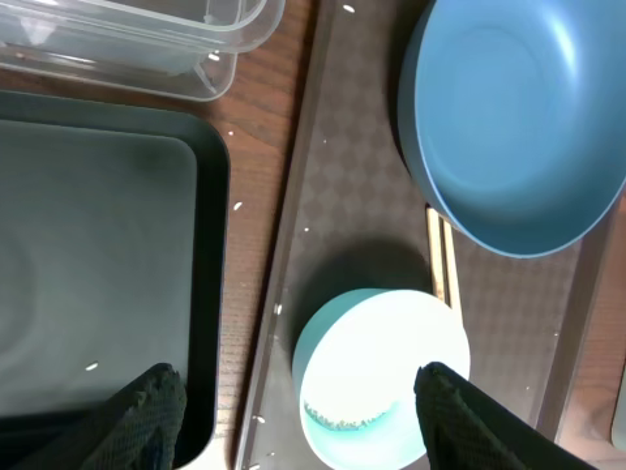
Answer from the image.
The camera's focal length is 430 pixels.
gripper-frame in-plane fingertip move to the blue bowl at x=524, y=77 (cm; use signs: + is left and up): [-17, +4]
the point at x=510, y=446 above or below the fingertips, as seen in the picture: below
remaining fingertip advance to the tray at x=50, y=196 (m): 0.13
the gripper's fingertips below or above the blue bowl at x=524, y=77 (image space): below
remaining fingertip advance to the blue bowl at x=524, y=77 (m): 0.27
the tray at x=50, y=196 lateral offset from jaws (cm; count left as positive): +13
